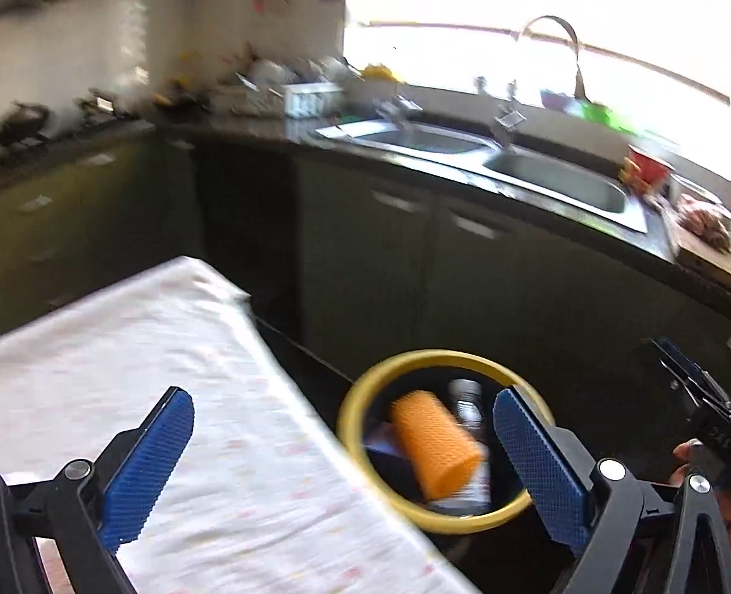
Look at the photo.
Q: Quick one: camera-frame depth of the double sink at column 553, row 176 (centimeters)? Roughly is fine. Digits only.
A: 84
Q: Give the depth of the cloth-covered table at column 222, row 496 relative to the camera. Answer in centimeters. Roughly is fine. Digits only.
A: 24
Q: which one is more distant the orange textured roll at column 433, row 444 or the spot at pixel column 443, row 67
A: spot at pixel column 443, row 67
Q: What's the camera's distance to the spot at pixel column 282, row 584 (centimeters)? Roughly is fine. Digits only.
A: 19
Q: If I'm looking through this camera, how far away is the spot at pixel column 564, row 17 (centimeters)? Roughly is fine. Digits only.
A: 77
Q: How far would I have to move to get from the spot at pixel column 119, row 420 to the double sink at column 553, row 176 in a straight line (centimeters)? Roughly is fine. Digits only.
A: 101
